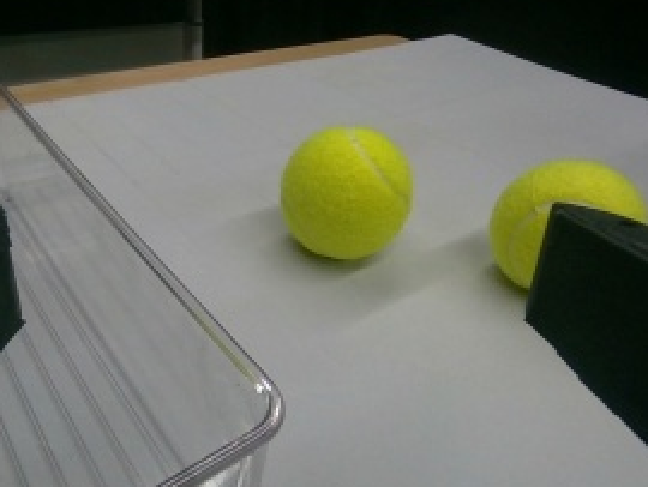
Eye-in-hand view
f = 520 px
If something struck the tray located at (102,445) on its left as seen in the photo, would the tray located at (102,445) move toward the edge or the middle of the frame?
The middle
Is the claim 'the tray located at (102,445) is not on the left side of the photo' correct?
No
